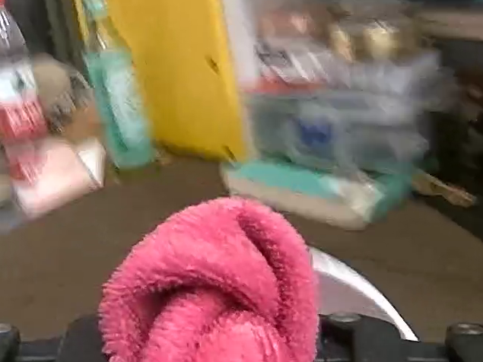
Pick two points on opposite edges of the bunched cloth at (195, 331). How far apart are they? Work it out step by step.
Actual size ≈ 3.6 cm
Opposite edges: (103, 343), (319, 315)
Apparent size = sqrt((319 - 103)^2 + (343 - 315)^2) = 218 px
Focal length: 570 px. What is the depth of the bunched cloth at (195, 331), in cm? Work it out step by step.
Distance from the camera = focal length * actual size / apparent size = 570 * 3.6 / 218 = 9.4 cm
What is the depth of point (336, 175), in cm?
46.6
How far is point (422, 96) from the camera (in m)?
0.43
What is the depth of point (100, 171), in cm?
60.4
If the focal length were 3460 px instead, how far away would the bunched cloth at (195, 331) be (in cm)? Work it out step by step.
Distance from the camera = focal length * actual size / apparent size = 3460 * 3.6 / 218 = 57.1 cm
